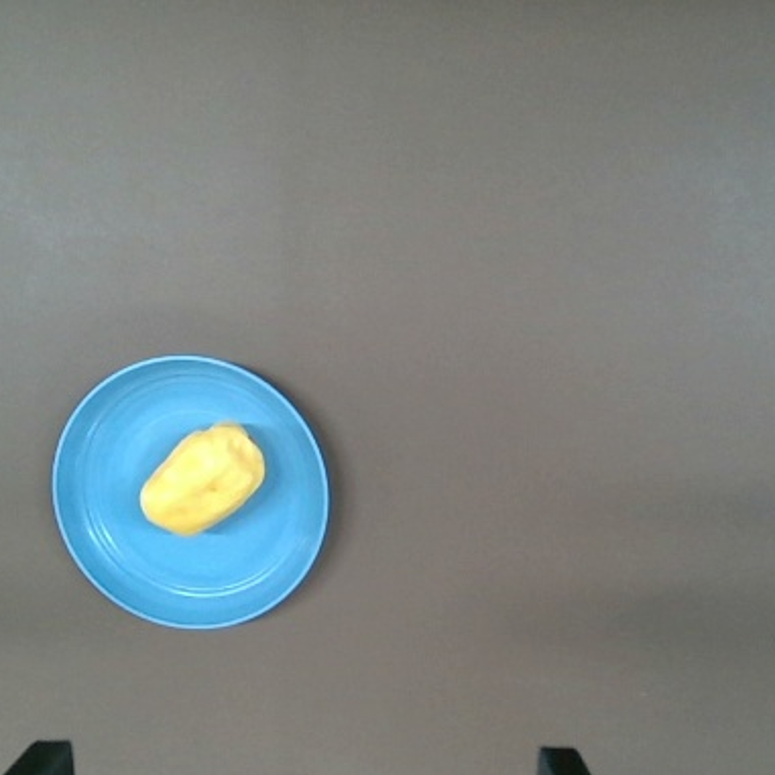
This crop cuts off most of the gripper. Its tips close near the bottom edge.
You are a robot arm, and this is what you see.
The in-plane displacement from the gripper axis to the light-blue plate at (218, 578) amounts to 9.4 cm left and 6.6 cm down.
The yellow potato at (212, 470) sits 37.6 cm from the gripper's fingertips.
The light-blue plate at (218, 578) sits 43.4 cm from the gripper's fingertips.
